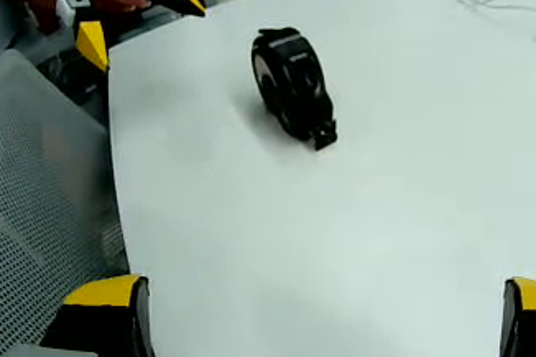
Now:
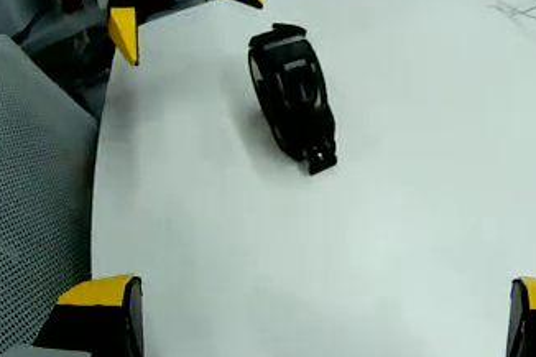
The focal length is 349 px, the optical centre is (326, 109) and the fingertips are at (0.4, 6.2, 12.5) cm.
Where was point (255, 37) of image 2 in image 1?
[258, 37]
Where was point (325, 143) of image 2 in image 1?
[326, 123]
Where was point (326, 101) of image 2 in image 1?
[324, 88]
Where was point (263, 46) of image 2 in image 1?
[269, 45]
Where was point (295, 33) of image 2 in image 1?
[291, 33]
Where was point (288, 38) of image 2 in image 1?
[287, 37]
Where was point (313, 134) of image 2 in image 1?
[316, 116]
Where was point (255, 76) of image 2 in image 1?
[260, 72]
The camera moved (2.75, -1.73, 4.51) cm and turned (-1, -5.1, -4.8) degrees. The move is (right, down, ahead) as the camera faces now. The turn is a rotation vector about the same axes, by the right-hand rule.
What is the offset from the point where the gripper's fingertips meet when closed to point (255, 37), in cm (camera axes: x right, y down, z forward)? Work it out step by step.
Same point in image 1: (258, 37)
Lens distortion: small
With the camera's turn undone = (258, 37) rotated by (1, 5.1, 4.8) degrees = (296, 27)
Disparity in x = 296 − 255 = 41 px
Pixels from centre = 296 − 326 = -30 px
Depth = (focal length × move right − pixels from centre × move ahead) ÷ disparity = (349 × 2.75 − (-30) × 4.51) ÷ 41 = (959.75 − (-135.3)) ÷ 41 = 1095.05 ÷ 41 = 26.7 cm
Right of the camera ≈ -5.6 cm
Down from the camera ≈ -5.7 cm
Offset = (right, down, depth) − fingertips = (-5.6, -5.7, 26.7) − (0.4, 6.2, 12.5) = (-6.0, -11.9, 14.2) cm
Is that point where the fingertips would close? no
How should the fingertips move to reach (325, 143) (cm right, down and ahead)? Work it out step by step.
Same point in image 1: (326, 123)
Lens distortion: small
With the camera's turn undone = (326, 123) rotated by (1, 5.1, 4.8) degrees = (356, 118)
Disparity in x = 356 − 325 = 31 px
Pixels from centre = 356 − 326 = 30 px
Depth = (focal length × move right − pixels from centre × move ahead) ÷ disparity = (349 × 2.75 − 30 × 4.51) ÷ 31 = (959.75 − 135.3) ÷ 31 = 824.45 ÷ 31 = 26.6 cm
Right of the camera = (x − centre x) × depth ÷ focal length = (325 − 326) × 26.6 ÷ 349 = -0.1 cm
Down from the camera = (y − centre y) × depth ÷ focal length = (143 − 109) × 26.6 ÷ 349 = 2.6 cm
Offset = (right, down, depth) − fingertips = (-0.1, 2.6, 26.6) − (0.4, 6.2, 12.5) = (-0.5, -3.6, 14.1) cm
Is that point where the fingertips would close? no
